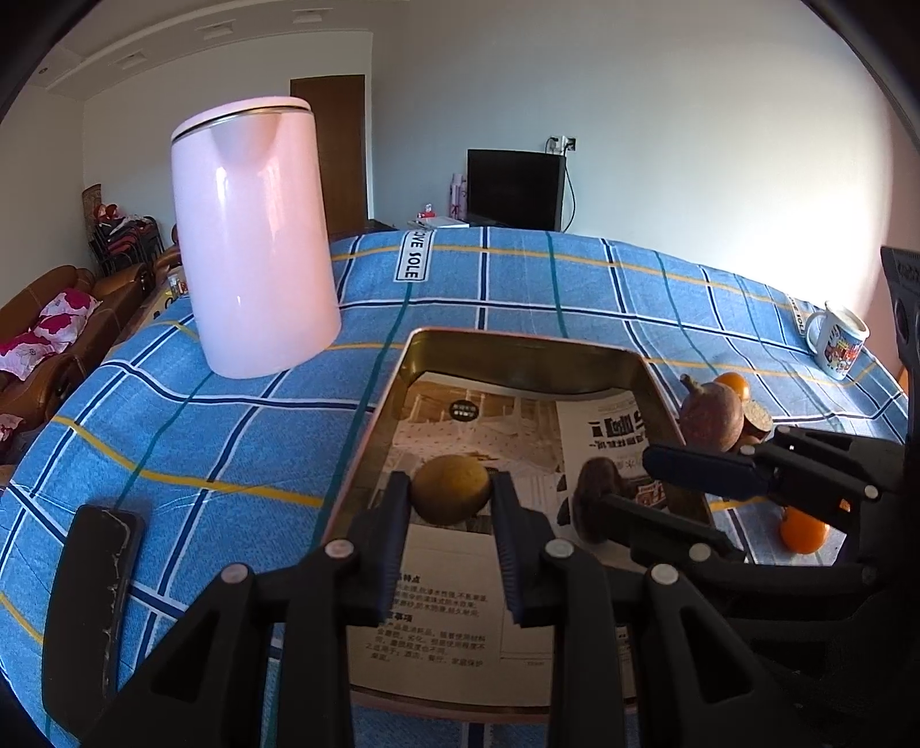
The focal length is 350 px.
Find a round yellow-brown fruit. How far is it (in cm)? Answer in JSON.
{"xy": [452, 489], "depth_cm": 10.7}
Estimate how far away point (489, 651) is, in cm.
11.1
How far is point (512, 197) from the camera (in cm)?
161.7
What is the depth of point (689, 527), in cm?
8.4
